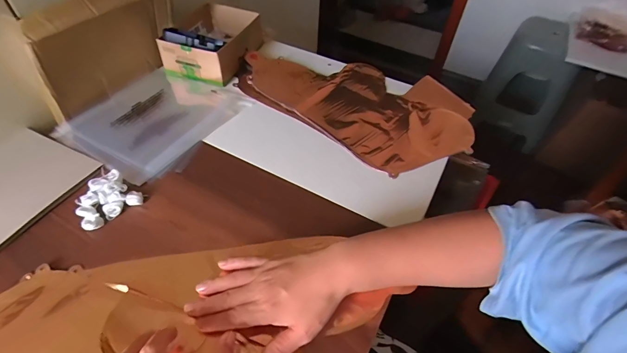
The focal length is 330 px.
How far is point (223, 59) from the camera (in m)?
0.632
